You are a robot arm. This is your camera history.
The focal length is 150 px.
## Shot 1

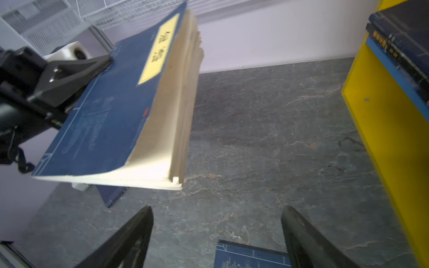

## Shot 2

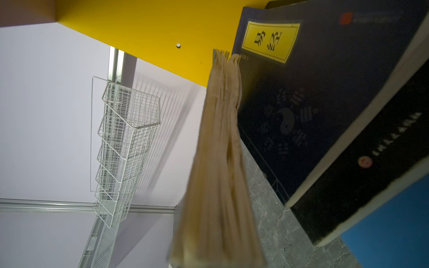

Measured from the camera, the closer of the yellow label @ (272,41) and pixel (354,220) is pixel (354,220).
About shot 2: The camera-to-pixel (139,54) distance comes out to 20 centimetres.
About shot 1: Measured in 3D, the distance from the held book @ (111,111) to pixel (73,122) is 5 centimetres.
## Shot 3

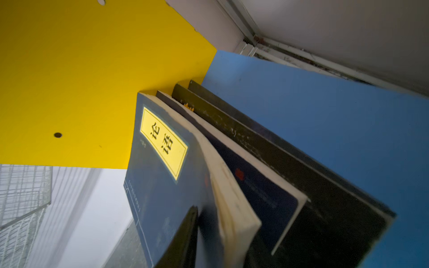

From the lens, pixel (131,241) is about 56 centimetres away.
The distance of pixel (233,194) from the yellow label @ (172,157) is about 7 centimetres.
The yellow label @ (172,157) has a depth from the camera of 12 centimetres.
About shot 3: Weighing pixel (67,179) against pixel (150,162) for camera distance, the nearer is pixel (150,162).
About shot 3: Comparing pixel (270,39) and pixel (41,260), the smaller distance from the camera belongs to pixel (270,39).
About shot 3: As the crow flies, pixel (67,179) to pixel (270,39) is 64 centimetres.
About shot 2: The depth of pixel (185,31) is 20 centimetres.
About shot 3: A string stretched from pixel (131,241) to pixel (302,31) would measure 79 centimetres.
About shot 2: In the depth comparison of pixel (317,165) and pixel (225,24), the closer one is pixel (317,165).
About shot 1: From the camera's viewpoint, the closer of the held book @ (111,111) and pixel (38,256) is the held book @ (111,111).
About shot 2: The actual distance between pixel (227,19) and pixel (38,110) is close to 57 centimetres.
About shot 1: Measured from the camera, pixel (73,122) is 15 centimetres away.
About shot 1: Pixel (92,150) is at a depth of 12 centimetres.
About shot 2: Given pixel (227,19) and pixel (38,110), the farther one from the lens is pixel (38,110).
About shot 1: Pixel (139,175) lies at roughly 12 centimetres from the camera.
